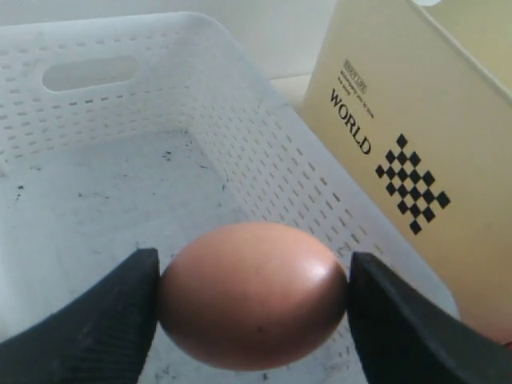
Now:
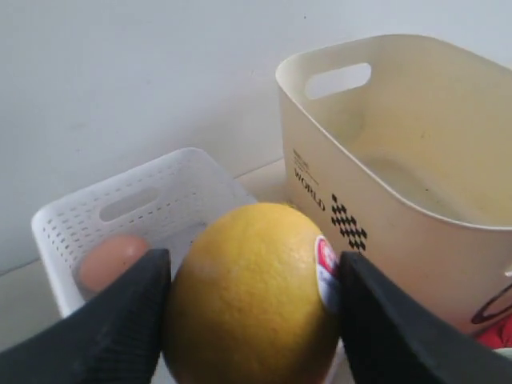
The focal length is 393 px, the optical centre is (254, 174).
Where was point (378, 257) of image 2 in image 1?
[454, 235]
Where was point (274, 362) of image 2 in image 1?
moved
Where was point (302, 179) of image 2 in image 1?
[341, 105]
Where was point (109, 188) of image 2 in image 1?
[67, 37]
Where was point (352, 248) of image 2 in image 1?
[401, 213]
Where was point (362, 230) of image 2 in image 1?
[441, 194]
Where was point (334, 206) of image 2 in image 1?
[395, 152]
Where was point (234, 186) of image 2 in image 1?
[263, 88]
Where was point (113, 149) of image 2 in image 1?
out of view
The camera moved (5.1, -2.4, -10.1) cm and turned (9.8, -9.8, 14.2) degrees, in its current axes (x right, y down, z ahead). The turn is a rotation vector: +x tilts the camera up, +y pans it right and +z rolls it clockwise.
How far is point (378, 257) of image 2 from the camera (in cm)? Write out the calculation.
In image 1: (454, 235)
Lens distortion: small
With the camera's turn undone = (454, 235) rotated by (-9.8, 9.8, -14.2) degrees = (576, 248)
Disparity in x = 576 - 378 = 198 px
Pixels from centre = 576 - 254 = 322 px
Depth = (focal length * move right - pixels from centre * move ahead) / disparity = (393 * 5.1 - 322 * (-10.1)) / 198 = (2004.3 - (-3252.2)) / 198 = 5256.5 / 198 = 26.5 cm
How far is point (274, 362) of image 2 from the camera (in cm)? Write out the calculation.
In image 1: it moved, so can't triangulate
Estimated depth ~ 9.1 cm
